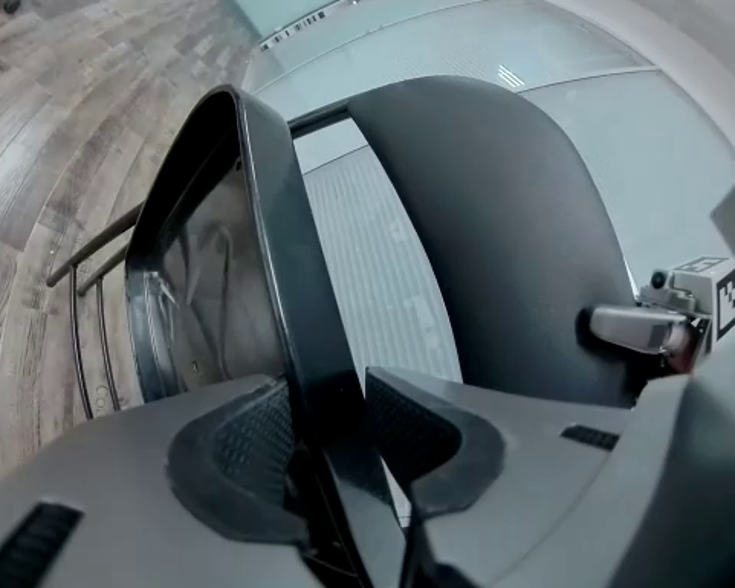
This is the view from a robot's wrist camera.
Q1. Looking at this photo, what's the depth of the backrest at (485, 235)?
A1. Around 168 mm.

Q2. Is point (330, 100) or point (352, 268) the nearer one?
A2. Point (352, 268).

Q3. How far does point (378, 330) lie from the point of view of this shot?
A3. Around 615 mm.

Q4. Could you tell me how far apart point (456, 69) and the backrest at (485, 235) really are?
A4. Around 1099 mm.

